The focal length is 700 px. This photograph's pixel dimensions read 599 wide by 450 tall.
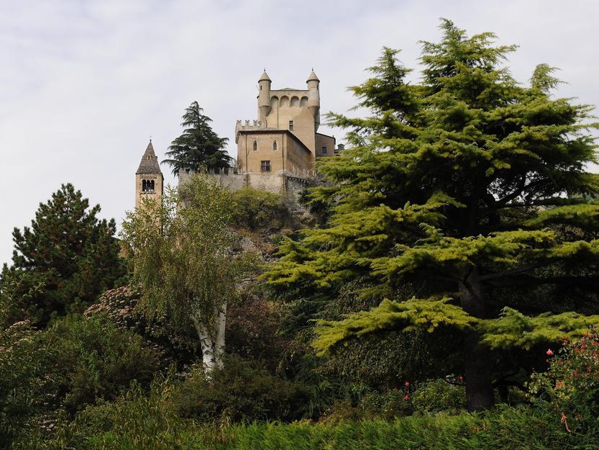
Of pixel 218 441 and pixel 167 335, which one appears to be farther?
pixel 167 335

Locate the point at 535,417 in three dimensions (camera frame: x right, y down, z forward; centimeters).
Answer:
(342, 279, 1033)

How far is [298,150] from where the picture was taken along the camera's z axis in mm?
78350

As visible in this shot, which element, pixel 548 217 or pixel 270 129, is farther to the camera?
pixel 270 129

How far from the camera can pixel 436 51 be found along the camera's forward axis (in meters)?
17.5

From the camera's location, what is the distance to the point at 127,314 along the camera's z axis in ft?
93.0

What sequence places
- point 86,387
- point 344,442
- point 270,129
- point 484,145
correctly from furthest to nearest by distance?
point 270,129 → point 86,387 → point 484,145 → point 344,442

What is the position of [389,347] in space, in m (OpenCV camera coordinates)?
(2.18, 2.97, 17.14)

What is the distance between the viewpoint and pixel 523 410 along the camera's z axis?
10.8 m

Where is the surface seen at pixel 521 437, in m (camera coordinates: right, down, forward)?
(3.22, 3.08, 10.31)

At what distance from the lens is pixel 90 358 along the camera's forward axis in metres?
23.2

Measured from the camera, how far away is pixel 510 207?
1676cm

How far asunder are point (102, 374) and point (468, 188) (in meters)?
13.7

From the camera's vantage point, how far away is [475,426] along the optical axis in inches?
425

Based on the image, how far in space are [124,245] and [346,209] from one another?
1316 centimetres

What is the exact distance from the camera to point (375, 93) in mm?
17068

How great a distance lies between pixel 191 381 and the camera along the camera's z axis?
864 inches

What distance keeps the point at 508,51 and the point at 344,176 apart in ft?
16.2

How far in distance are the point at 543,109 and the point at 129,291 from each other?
19.7 meters

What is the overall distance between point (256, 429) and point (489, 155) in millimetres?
7336

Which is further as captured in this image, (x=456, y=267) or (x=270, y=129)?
(x=270, y=129)

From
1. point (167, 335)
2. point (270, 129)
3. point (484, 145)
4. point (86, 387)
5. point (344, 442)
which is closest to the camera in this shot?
point (344, 442)

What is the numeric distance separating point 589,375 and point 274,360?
1688cm
